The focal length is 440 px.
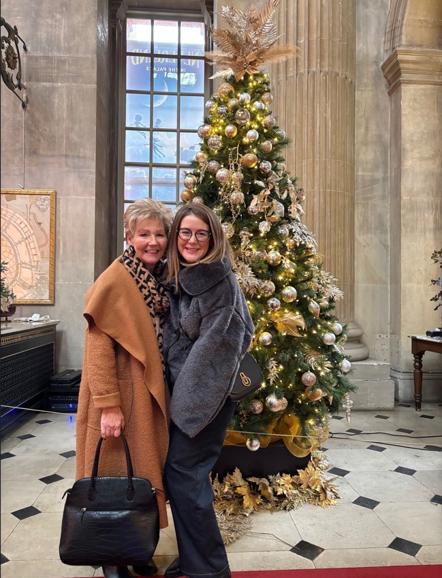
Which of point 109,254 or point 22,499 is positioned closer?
point 22,499

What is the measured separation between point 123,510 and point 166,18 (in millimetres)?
10119

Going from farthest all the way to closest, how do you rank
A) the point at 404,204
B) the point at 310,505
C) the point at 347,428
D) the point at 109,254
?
the point at 109,254
the point at 404,204
the point at 347,428
the point at 310,505

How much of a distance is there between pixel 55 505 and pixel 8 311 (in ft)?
10.4

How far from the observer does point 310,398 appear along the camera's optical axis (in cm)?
311

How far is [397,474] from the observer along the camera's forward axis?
3.73 metres

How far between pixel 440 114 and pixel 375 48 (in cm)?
143

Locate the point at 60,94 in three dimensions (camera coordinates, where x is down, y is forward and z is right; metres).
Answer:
(-2.94, 6.71, -2.43)

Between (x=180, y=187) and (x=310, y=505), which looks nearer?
(x=310, y=505)

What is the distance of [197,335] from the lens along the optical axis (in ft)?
6.57

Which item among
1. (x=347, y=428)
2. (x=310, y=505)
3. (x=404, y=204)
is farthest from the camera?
(x=404, y=204)

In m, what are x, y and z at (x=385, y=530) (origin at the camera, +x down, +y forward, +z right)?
(1.52, 2.79, 1.03)

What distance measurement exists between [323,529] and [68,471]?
2.20 meters

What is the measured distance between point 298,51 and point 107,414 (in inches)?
127

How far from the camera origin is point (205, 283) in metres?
1.96

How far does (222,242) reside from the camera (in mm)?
2059

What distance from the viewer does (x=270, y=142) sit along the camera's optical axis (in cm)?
334

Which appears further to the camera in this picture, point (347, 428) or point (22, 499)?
point (347, 428)

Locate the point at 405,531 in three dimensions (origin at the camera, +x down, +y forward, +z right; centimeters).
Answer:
(151, 278, 115)

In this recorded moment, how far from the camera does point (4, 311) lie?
552 cm

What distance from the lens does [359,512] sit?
303 centimetres

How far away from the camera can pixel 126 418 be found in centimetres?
198

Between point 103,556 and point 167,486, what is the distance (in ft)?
1.25
